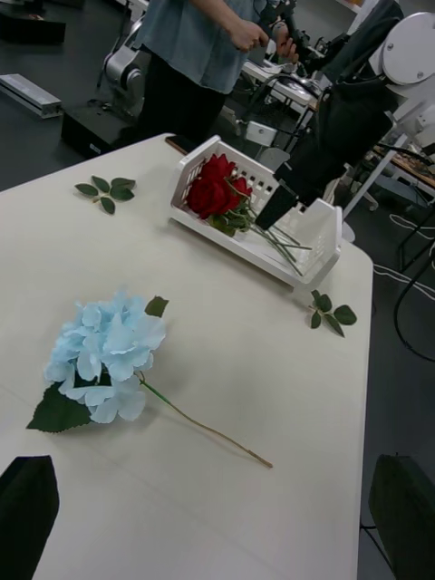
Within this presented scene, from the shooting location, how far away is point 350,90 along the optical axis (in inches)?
15.72

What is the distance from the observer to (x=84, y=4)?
4829 mm

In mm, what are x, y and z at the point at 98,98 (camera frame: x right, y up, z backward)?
(-976, 1601, -2935)

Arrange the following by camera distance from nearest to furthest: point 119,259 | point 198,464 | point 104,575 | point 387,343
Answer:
point 104,575, point 198,464, point 119,259, point 387,343

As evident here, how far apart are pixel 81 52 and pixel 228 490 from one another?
4.323 meters

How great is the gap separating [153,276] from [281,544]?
422mm

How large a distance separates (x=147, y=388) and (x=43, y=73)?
3.304 m

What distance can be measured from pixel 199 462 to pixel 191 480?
0.078ft

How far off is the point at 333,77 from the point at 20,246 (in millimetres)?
493

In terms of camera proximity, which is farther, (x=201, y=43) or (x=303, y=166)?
(x=201, y=43)

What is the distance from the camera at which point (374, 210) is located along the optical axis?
3.782 meters

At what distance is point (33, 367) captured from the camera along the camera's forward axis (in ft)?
1.393

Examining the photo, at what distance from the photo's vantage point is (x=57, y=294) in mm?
510

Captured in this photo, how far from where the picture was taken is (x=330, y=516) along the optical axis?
0.446m

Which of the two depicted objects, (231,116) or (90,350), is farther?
(231,116)

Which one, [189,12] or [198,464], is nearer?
[198,464]

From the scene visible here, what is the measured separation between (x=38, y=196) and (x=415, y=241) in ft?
11.875

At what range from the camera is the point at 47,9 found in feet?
13.335

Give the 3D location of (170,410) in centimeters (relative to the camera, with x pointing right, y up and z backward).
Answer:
(-5.8, -15.5, -46.0)

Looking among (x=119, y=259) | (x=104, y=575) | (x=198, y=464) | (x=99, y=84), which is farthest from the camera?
(x=99, y=84)

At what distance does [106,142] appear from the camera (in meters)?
2.085

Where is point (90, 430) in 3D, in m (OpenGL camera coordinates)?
(-0.142, -0.159, -0.402)

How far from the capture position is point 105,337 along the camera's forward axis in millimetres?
385
